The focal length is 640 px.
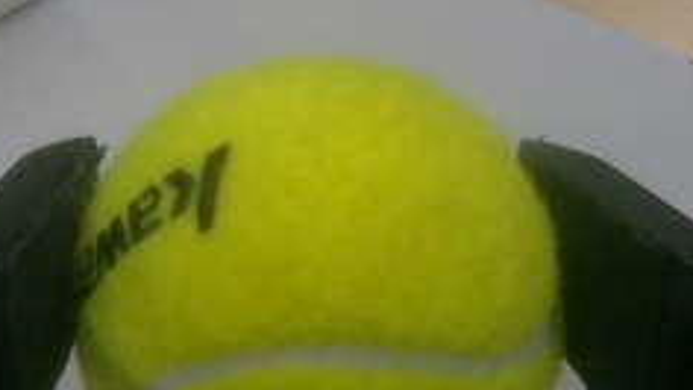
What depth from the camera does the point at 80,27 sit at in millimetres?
241

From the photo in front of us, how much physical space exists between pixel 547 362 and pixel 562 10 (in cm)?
23.7

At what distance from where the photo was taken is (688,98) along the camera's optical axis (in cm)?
24.9

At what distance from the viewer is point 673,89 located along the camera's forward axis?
251 mm

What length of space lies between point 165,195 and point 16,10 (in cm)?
23.4

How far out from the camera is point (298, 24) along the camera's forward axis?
0.835 ft

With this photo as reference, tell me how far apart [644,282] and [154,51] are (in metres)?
0.20

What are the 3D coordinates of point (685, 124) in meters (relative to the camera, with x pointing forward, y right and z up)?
(0.240, 0.116, 0.025)

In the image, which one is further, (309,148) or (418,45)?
(418,45)

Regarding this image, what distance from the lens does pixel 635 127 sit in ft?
0.78

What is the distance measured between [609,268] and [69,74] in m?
0.20

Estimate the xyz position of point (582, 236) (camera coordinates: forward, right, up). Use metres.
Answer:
(0.085, 0.029, -0.005)

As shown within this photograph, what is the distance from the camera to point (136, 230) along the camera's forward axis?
5.9 cm

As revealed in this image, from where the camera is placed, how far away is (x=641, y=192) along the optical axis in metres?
0.09

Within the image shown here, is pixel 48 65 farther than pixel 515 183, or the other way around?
pixel 48 65

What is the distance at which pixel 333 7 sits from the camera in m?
0.26

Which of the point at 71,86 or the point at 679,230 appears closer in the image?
the point at 679,230

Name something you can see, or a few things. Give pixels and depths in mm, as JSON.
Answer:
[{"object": "yellow tennis ball", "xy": [318, 274], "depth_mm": 53}]
